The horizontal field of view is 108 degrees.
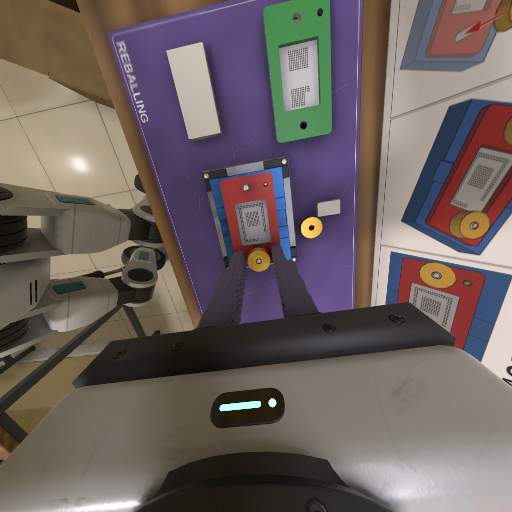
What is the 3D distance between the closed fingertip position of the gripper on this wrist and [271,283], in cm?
6.4

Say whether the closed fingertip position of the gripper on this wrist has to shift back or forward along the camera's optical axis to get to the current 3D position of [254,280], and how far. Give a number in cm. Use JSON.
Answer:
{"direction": "forward", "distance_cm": 4.8}

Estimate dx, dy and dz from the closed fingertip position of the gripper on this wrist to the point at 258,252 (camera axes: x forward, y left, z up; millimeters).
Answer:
(-13, 0, 7)

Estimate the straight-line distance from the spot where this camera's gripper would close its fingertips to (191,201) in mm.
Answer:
106

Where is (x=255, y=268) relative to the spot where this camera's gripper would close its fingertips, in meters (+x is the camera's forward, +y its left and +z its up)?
(-0.006, 0.004, -0.011)

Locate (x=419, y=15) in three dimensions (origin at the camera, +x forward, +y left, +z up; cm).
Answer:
(14.8, -13.2, 19.5)

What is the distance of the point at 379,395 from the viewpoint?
45 millimetres

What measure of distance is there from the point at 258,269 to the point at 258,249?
0.022 meters

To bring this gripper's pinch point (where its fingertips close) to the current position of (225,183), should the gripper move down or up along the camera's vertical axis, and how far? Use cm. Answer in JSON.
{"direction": "up", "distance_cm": 7.7}

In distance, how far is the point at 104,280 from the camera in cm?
62.1

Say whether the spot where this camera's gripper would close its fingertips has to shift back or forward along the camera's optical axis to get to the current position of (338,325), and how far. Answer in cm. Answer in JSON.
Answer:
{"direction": "back", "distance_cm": 14.0}

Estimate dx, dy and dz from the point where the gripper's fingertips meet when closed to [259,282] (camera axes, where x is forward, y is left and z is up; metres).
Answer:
(0.049, -0.002, -0.034)

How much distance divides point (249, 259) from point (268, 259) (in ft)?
0.067

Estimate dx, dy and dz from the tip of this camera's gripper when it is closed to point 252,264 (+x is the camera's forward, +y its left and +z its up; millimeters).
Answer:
(-8, 7, -6)

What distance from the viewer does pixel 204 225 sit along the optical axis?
9.04 inches

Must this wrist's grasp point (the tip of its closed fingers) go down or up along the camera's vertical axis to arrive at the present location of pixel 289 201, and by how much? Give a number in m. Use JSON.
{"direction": "up", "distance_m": 0.066}

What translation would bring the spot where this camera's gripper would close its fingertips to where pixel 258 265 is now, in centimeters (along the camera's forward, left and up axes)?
(-0.7, 0.0, -0.8)

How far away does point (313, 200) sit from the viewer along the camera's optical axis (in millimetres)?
217

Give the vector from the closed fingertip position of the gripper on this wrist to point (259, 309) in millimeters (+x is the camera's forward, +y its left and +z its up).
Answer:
(65, -2, -77)

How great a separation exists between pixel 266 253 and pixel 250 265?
2.2 cm
